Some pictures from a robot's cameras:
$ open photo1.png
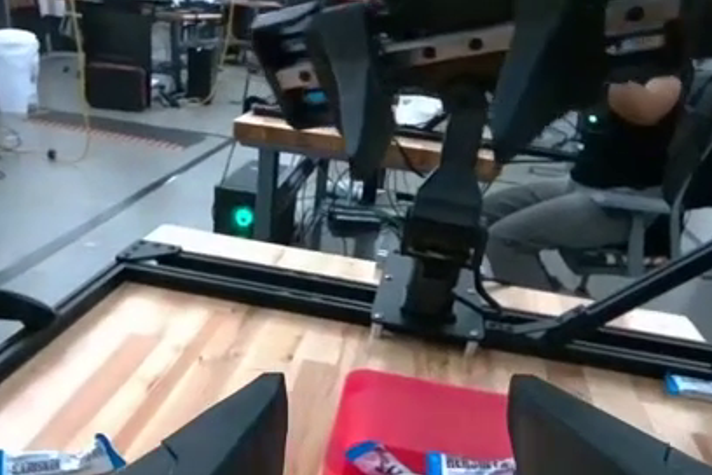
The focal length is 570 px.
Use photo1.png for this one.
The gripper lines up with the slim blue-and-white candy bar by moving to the left.
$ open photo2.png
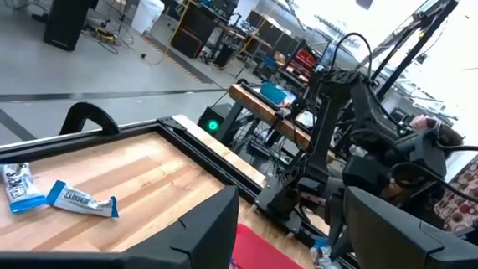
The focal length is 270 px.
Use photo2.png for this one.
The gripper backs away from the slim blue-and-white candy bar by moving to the right.
